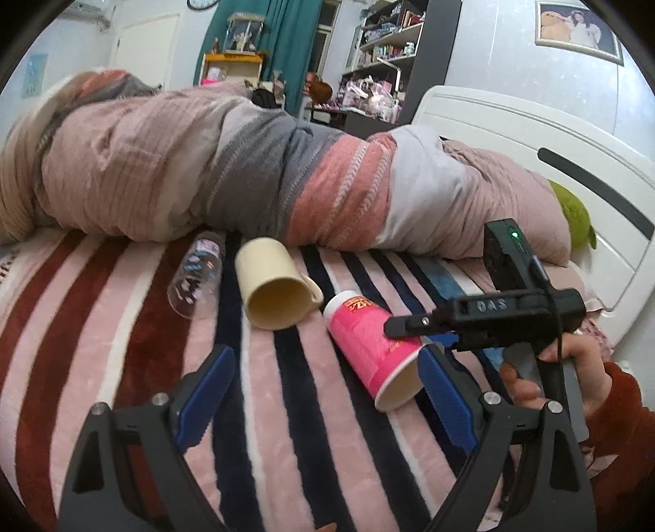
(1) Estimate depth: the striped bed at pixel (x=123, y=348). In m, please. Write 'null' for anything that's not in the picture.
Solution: 0.20
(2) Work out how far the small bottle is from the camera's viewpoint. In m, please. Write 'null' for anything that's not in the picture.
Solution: 0.26
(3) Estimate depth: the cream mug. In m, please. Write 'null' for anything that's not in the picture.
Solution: 0.31
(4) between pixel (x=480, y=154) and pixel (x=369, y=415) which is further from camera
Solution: pixel (x=480, y=154)
